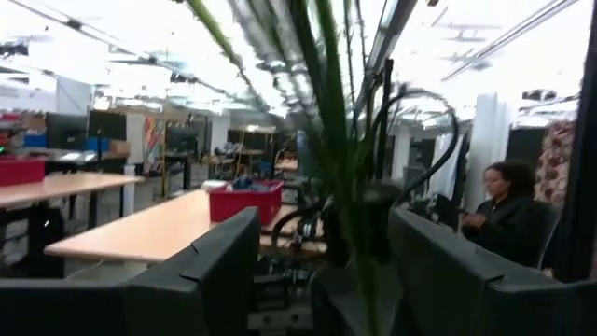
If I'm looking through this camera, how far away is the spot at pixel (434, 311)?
~0.08 meters.
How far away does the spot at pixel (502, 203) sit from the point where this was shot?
~2.19 meters.
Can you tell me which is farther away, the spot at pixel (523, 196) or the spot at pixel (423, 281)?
The spot at pixel (523, 196).
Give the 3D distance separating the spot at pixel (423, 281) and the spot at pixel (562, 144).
~3.67 meters.
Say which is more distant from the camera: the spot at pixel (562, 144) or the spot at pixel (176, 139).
The spot at pixel (176, 139).
